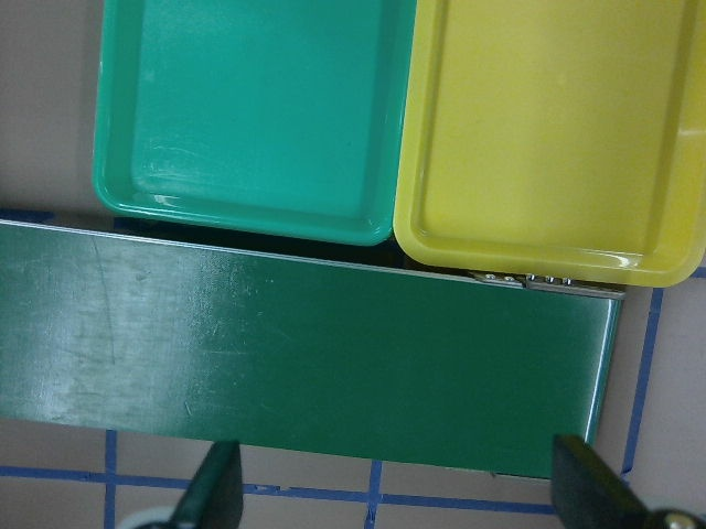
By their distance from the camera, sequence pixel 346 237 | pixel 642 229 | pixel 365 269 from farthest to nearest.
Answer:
pixel 642 229 > pixel 346 237 > pixel 365 269

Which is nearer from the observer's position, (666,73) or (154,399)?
(154,399)

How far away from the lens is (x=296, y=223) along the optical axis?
42.4 centimetres

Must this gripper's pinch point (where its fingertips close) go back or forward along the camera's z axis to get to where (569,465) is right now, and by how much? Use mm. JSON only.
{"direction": "back", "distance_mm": 27}

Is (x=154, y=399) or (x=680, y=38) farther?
(x=680, y=38)

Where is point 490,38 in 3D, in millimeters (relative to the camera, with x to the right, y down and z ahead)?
(112, -188, 426)

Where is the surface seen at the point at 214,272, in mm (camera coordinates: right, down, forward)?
(-104, 6, 381)

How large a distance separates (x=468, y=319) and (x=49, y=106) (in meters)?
0.385

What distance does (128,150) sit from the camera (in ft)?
1.401

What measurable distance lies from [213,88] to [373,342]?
24.7 cm

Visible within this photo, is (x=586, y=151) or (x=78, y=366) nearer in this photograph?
(x=78, y=366)

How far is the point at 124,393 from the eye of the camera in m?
0.392

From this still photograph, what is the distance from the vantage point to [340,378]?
0.393 meters

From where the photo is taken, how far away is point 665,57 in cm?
42.9

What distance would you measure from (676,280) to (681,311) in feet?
0.170

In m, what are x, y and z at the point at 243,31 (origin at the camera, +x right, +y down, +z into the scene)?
(-0.092, -0.192, 0.421)

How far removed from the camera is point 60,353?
1.266 ft

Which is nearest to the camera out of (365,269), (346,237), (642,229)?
(365,269)

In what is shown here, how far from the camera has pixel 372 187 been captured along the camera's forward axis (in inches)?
17.34

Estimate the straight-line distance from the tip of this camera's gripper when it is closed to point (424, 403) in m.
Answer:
0.246

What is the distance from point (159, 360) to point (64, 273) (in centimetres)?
9.4

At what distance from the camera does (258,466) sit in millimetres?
475

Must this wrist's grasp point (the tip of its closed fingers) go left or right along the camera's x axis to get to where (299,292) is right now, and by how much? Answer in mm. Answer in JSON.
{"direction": "left", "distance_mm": 53}

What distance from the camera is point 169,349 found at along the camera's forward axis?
38.8 cm

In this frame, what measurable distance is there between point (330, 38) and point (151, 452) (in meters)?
0.399

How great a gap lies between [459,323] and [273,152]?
20.9 centimetres

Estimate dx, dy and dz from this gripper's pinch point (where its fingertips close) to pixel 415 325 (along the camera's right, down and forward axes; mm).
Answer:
(34, -11, 229)
